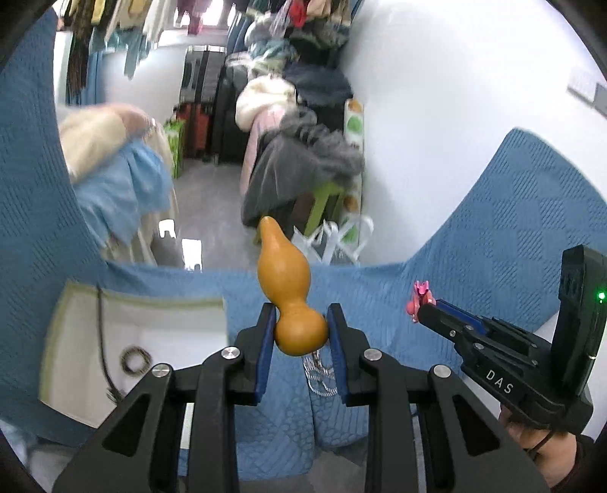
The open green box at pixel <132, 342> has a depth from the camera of 27.3 centimetres.
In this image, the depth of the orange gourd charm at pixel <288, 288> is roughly 11.4 centimetres.
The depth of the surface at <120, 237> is 42.0 centimetres.
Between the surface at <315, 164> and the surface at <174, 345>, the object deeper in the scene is the surface at <315, 164>.
